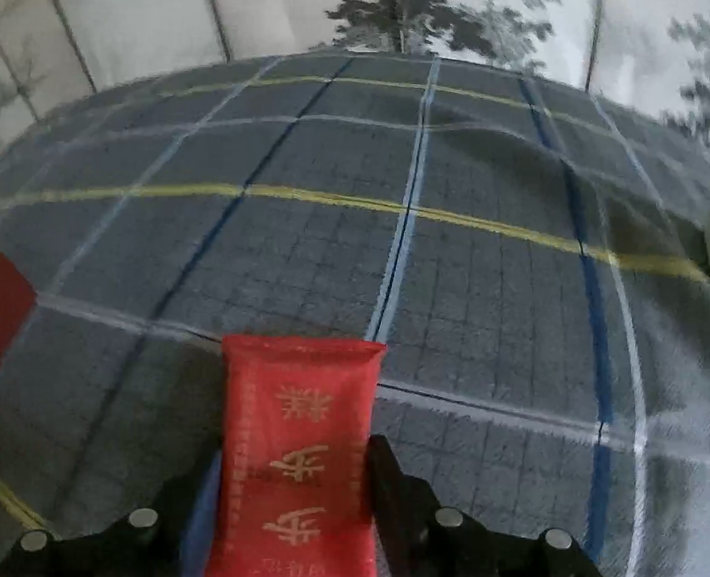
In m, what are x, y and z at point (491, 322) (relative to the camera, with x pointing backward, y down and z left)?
(-0.169, 0.014, -0.063)

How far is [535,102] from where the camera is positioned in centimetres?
34.2

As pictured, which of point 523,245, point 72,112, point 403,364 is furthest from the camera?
point 72,112

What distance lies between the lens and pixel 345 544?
0.296ft

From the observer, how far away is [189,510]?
0.069 metres

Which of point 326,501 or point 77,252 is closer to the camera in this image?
point 326,501

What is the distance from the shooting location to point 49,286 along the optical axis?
21.2 centimetres

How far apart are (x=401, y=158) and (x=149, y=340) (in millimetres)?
203

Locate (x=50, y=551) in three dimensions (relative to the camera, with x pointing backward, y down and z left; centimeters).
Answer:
(-4.6, 5.4, 6.2)

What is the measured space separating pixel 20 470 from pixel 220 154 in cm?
27.5

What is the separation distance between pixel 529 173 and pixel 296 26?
89.1cm

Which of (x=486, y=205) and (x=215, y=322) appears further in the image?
(x=486, y=205)

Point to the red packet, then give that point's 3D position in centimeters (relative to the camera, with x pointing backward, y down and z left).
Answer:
(298,473), at (-10.0, 5.3, 1.5)

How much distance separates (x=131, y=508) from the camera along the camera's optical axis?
0.116m

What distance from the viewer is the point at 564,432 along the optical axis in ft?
0.430

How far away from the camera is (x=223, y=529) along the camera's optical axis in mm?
88

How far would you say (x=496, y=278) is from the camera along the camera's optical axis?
185 millimetres

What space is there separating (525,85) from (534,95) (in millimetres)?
34
